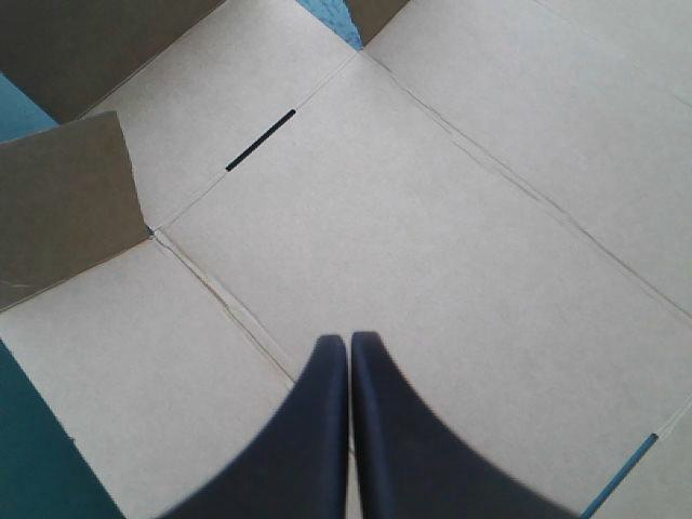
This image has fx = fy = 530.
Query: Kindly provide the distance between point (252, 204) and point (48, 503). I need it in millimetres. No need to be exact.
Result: My estimate is 202 mm.
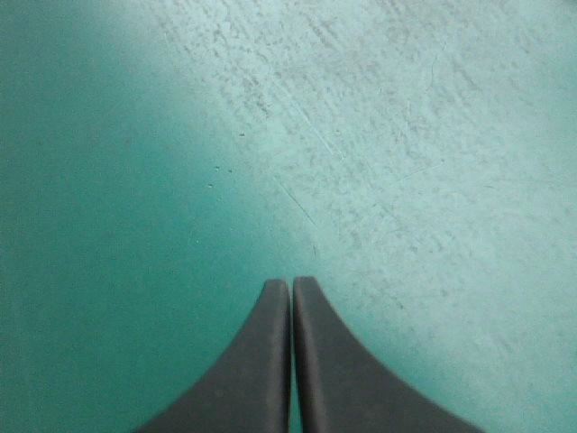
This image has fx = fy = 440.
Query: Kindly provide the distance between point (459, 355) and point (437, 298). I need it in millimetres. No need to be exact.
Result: My estimate is 32 mm.
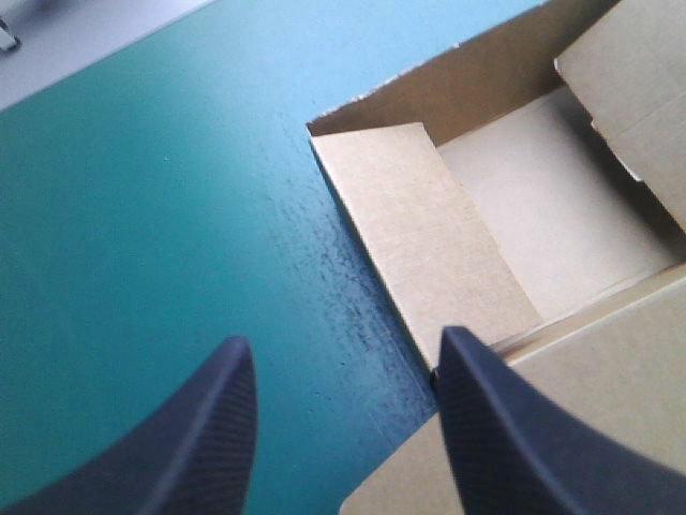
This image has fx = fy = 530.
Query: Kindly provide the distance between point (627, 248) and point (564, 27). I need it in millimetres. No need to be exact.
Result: My estimate is 174 mm.
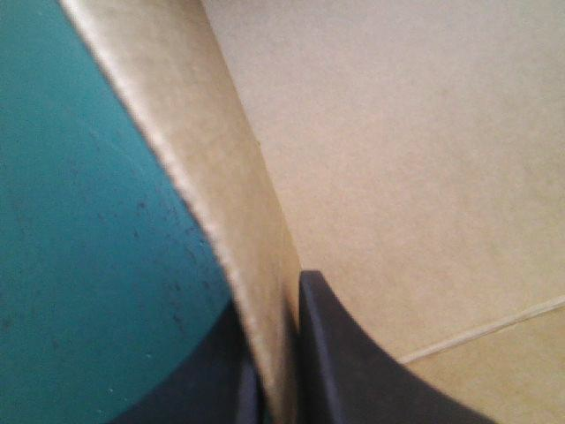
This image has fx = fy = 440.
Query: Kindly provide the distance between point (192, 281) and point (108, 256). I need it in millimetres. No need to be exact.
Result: My estimate is 56 mm.
